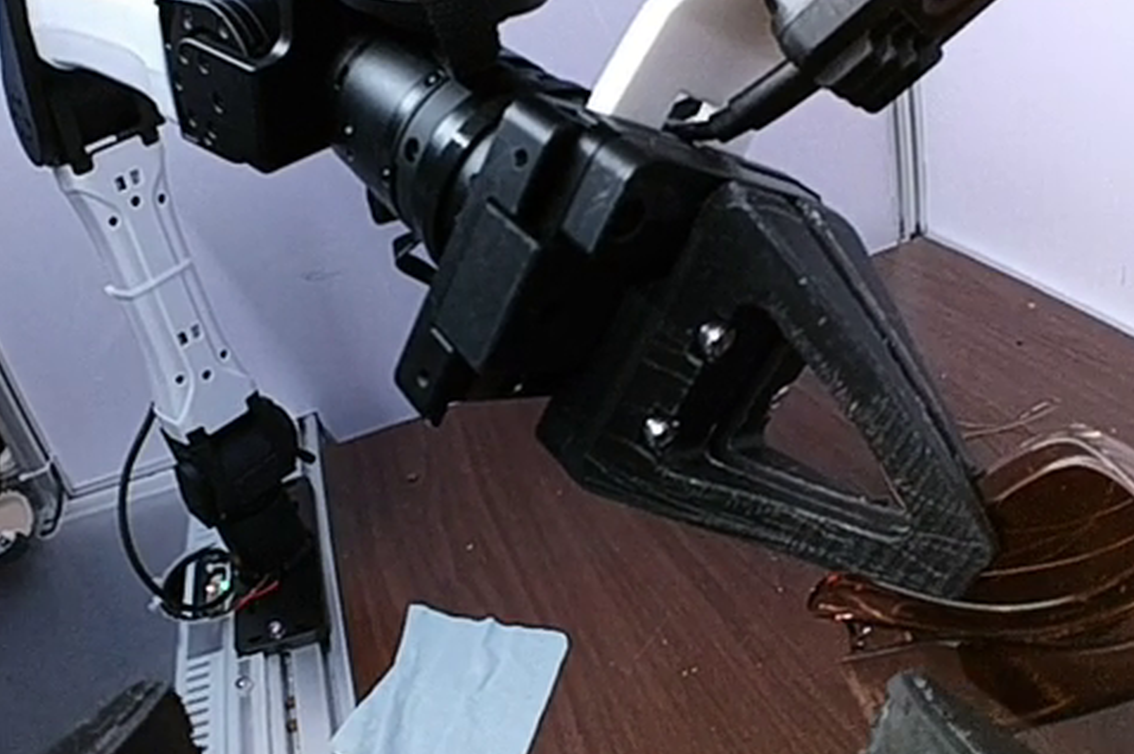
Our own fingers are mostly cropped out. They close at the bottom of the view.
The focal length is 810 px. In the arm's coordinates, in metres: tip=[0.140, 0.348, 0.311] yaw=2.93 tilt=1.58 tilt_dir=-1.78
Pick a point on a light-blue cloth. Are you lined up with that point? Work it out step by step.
Light-blue cloth: pixel (444, 731)
Spot straight below the gripper: below the image
Gap right in the image ≈ -0.109 m
Gap up in the image ≈ 0.227 m
Image right, in the arm's axes = (cos(yaw), sin(yaw)) = (cos(2.93), sin(2.93)) = (-0.978, 0.210)
Image up, in the arm's axes = (-sin(yaw), cos(yaw)) = (-0.210, -0.978)
Move = gap right × image right + gap up × image up = -0.109 × (-0.978, 0.210) + 0.227 × (-0.210, -0.978) = (0.059, -0.245) m
New position = tip + move = (0.140, 0.348) + (0.059, -0.245) = (0.199, 0.103) m
Distance to move = √(0.059² + (-0.245)²) = 0.252 m
Lined up (within 0.02 m)? 0.252 ≥ 0.02, so no
